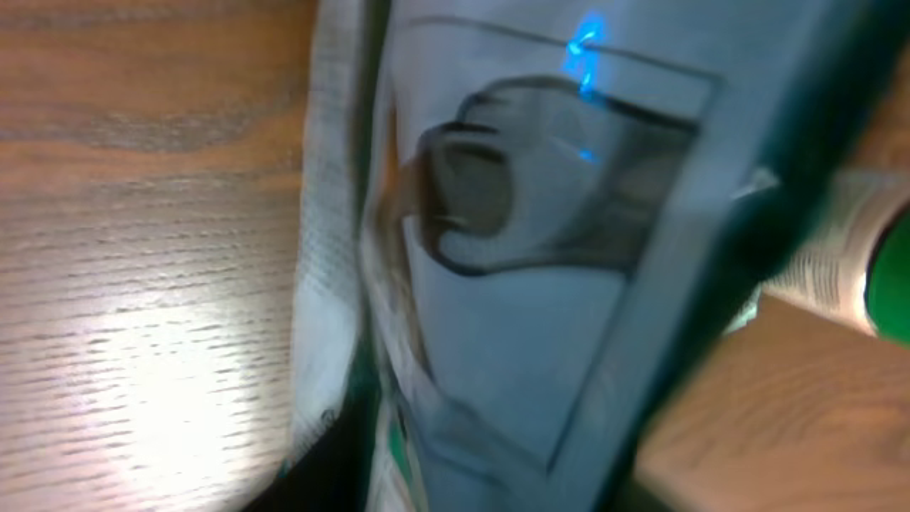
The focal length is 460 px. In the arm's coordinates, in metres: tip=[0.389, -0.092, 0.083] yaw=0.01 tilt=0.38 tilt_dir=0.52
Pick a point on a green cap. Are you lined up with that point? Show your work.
Green cap: pixel (889, 268)
Going straight down, the gripper lands at: (377, 295)
Gap right in the picture ≈ 0.179 m
Gap up in the picture ≈ 0.011 m
Picture right, in the arm's axes = (cos(yaw), sin(yaw)) = (cos(0.01), sin(0.01)) = (1.000, 0.010)
Picture up, in the arm's axes = (-sin(yaw), cos(yaw)) = (-0.010, 1.000)
Move = gap right × picture right + gap up × picture up = 0.179 × (1.000, 0.010) + 0.011 × (-0.010, 1.000) = (0.179, 0.013) m
Target = tip + move = (0.389, -0.092) + (0.179, 0.013) = (0.568, -0.079) m
Length of the move = √(0.179² + 0.013²) = 0.179 m
Lined up (within 0.02 m)? 0.179 ≥ 0.02, so no
